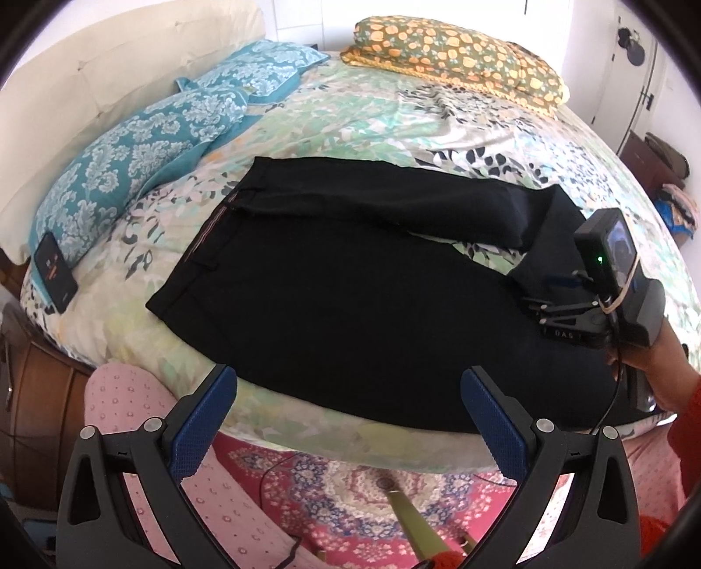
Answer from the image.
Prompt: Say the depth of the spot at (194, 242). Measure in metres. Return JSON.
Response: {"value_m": 0.332}

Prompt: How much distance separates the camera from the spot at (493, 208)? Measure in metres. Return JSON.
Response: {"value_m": 0.341}

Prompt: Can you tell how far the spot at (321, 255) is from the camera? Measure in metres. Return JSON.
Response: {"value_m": 0.307}

